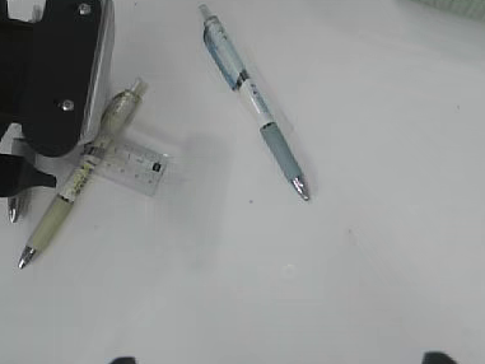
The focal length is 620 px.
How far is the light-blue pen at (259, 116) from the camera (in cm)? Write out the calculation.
Physical span ≈ 15.2 cm
Opposite edges: (199, 10), (307, 200)
Span in the image = √((307 − 199)² + (200 − 10)²) = 219 px
Distance = focal length × physical span / span in the image = 620 × 15.2 / 219 = 43.0 cm
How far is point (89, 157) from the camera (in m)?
0.420
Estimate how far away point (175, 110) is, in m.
0.424
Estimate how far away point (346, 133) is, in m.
0.411
